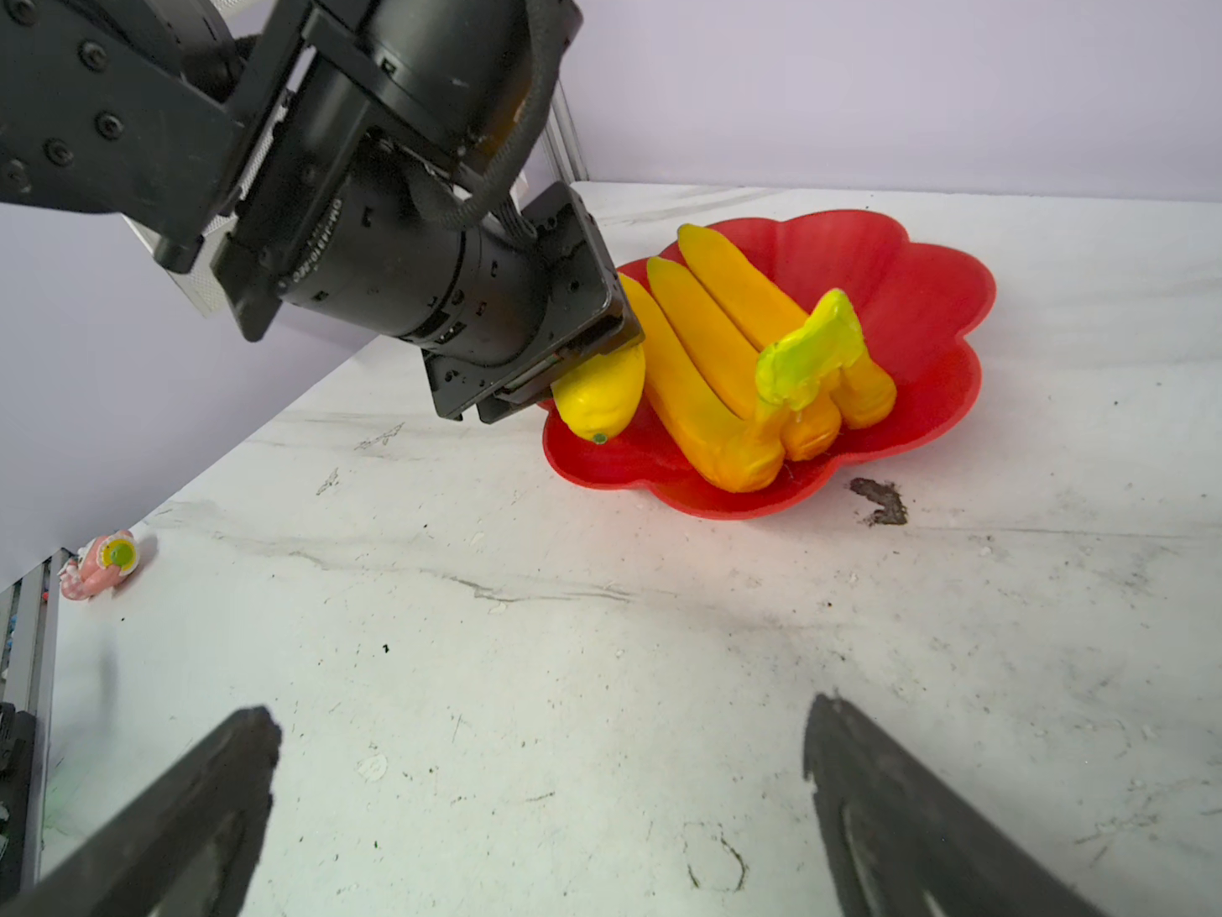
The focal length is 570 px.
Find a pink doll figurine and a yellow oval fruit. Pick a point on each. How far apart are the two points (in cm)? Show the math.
Pink doll figurine: at (104, 562), depth ~ 46.8 cm
Yellow oval fruit: at (601, 396), depth ~ 27.7 cm
Gap across the image ~ 40.8 cm
Depth gap = 46.8 - 27.7 = 19.1 cm
Total distance = sqrt(gap across the image**2 + depth gap**2) = sqrt(40.8**2 + 19.1**2) = 45.0 cm
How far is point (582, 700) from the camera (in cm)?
26.5
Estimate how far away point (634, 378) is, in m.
0.280
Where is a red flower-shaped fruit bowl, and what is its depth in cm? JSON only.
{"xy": [916, 287], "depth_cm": 31.6}
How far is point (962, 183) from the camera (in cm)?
44.8
